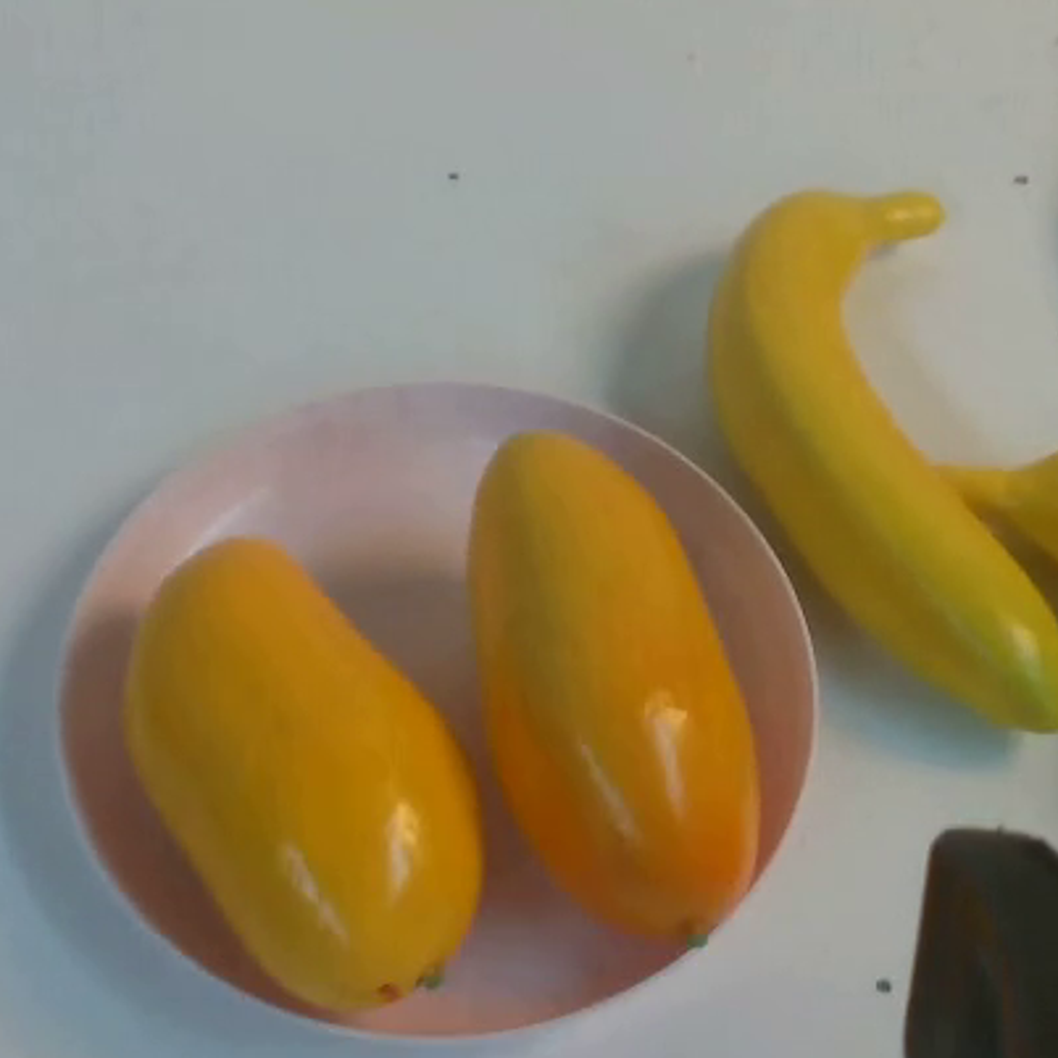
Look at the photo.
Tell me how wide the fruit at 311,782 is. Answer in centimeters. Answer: About 6 centimeters.
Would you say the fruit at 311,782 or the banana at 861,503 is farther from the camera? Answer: The banana.
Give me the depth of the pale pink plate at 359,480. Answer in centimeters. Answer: About 44 centimeters.
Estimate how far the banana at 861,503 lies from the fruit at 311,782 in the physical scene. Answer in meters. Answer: About 0.16 meters.
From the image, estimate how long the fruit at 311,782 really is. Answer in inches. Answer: About 4 inches.
